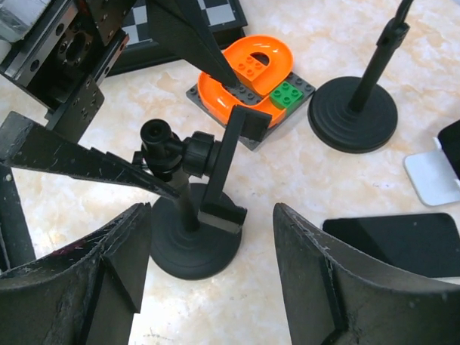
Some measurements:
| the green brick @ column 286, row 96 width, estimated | 3.5 cm. |
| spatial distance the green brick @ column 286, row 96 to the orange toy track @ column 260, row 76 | 4.9 cm. |
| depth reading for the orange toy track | 43.9 cm. |
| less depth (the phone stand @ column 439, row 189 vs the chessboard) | The phone stand. |
